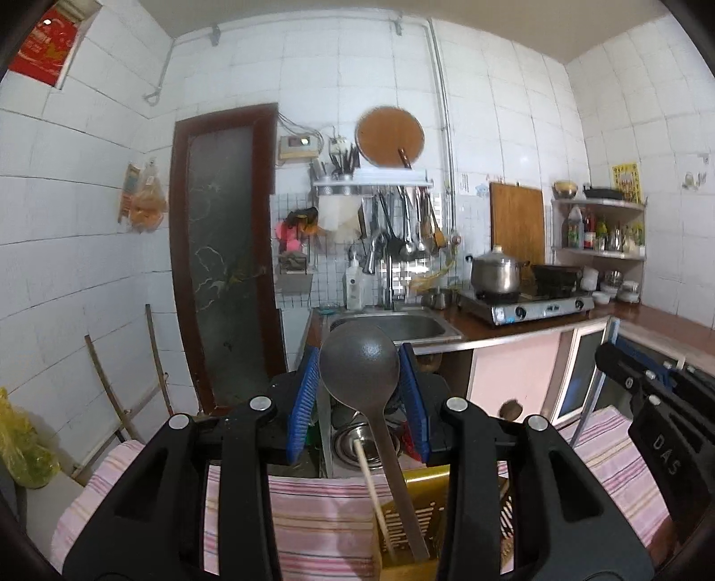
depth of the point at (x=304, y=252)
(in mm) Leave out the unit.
1355
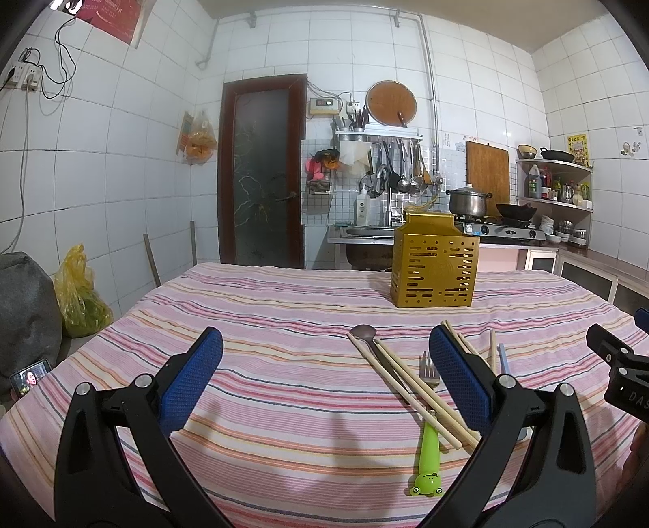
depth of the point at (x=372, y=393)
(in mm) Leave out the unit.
219
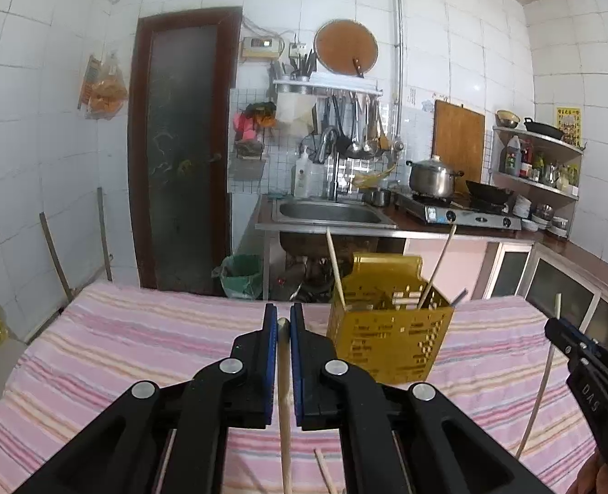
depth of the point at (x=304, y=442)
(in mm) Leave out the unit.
262
